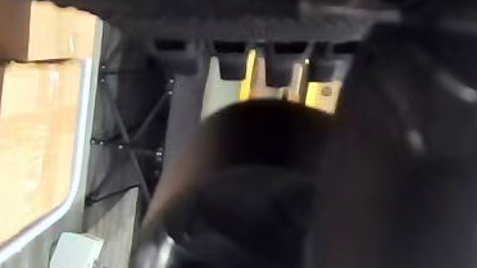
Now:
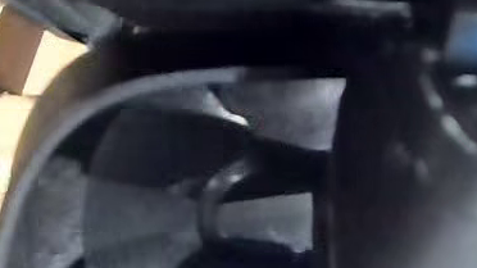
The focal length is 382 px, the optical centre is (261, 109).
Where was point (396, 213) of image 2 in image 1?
on the gripper
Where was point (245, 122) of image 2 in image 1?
out of view
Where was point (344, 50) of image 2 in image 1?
moved
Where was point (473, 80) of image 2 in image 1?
moved
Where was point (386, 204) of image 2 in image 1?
on the gripper
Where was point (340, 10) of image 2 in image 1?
on the gripper
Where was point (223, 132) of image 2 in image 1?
out of view
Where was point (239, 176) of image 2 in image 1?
hidden
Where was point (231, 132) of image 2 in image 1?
out of view
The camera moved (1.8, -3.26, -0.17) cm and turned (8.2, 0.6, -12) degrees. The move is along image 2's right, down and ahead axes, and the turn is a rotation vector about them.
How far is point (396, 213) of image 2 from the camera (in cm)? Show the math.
Same point in image 1: it moves with the camera, so can't triangulate
Depth ≈ 6.5 cm
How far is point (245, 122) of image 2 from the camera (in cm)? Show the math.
Same point in image 1: out of view, so can't triangulate
Depth ≈ 11.0 cm
